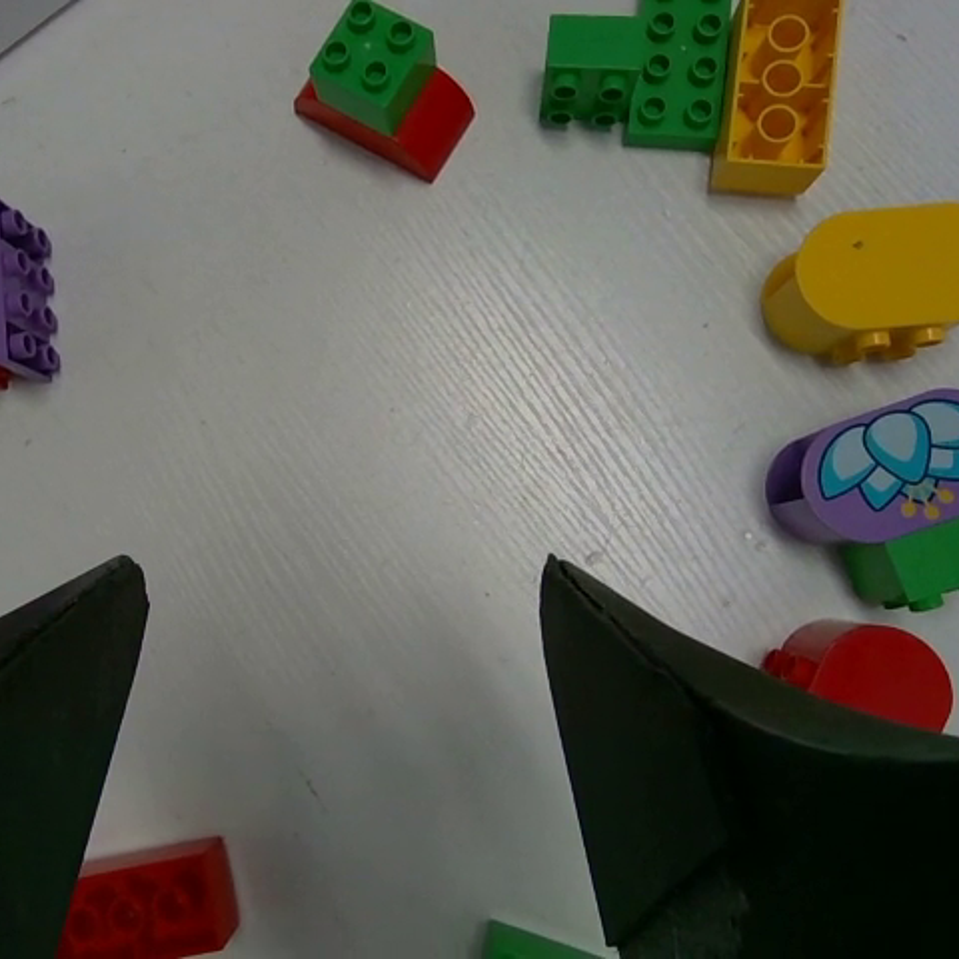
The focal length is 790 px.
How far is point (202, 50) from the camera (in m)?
0.313
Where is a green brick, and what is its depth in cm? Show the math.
Position in the image: (376, 60)
Opposite edges: (329, 40), (420, 90)
Apparent span = √((420 − 329)² + (90 − 40)²) = 104 px
Real span ≈ 3.5 cm
Depth = focal length × real span ÷ apparent span = 790 × 3.5 ÷ 104 = 26.6 cm
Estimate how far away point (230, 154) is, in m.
0.307
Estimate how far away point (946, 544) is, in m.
0.230
